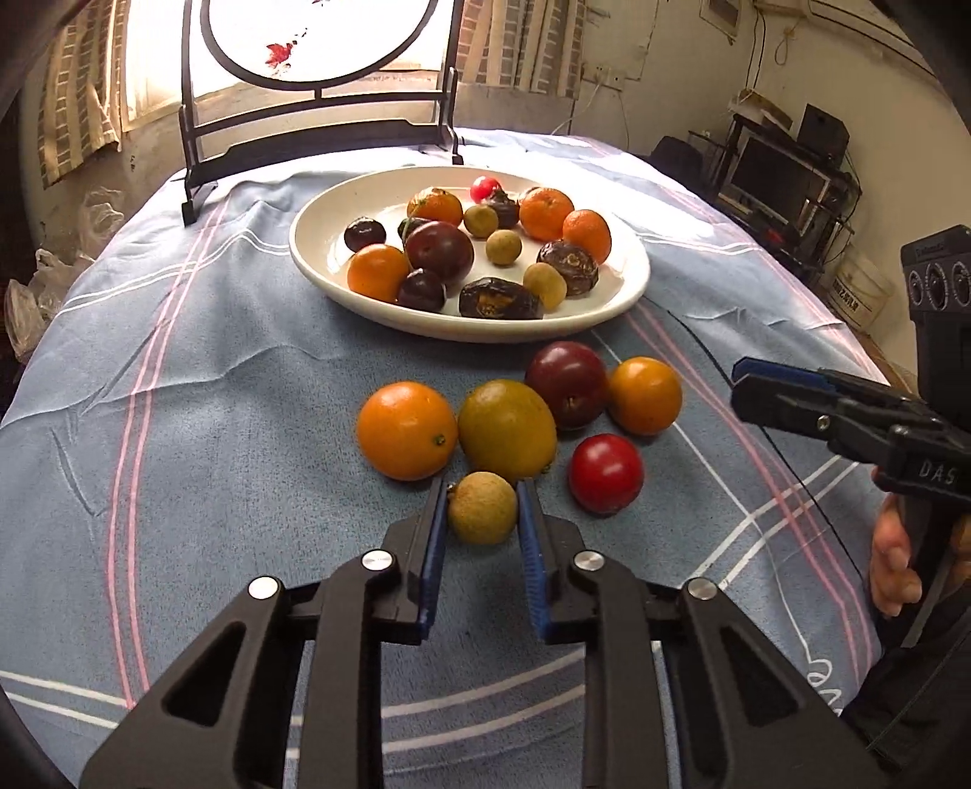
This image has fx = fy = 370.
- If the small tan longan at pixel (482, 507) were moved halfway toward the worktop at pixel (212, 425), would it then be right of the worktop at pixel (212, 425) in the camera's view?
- Yes
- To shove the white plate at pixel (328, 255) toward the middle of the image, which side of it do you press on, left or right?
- Left
